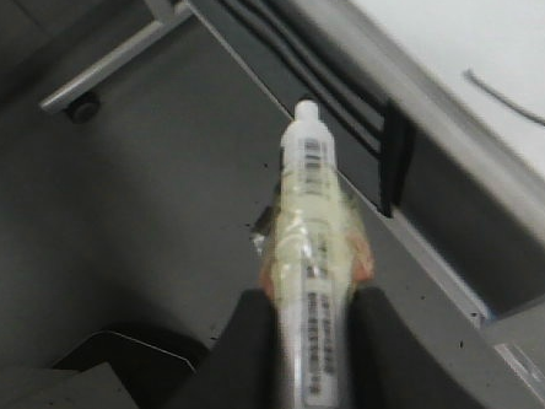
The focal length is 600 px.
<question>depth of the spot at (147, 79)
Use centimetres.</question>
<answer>About 117.5 centimetres from the camera.</answer>
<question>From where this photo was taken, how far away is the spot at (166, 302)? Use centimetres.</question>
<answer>Depth: 106.1 centimetres.</answer>
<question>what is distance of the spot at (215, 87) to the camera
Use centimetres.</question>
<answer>The camera is 114.9 centimetres from the spot at (215, 87).</answer>
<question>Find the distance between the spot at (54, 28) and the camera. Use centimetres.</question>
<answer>108.2 centimetres, roughly.</answer>
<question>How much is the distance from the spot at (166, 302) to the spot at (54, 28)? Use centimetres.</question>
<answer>Close to 52.0 centimetres.</answer>
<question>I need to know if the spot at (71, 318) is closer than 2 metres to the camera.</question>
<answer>Yes</answer>
